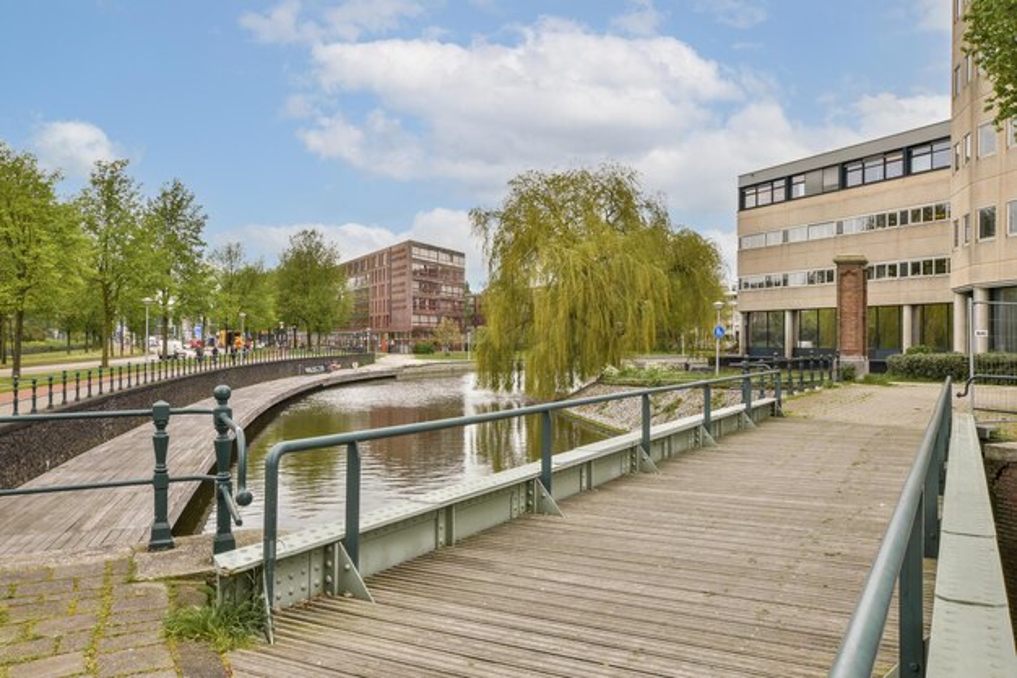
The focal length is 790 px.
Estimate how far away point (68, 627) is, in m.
4.535
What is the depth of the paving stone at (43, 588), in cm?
518.8
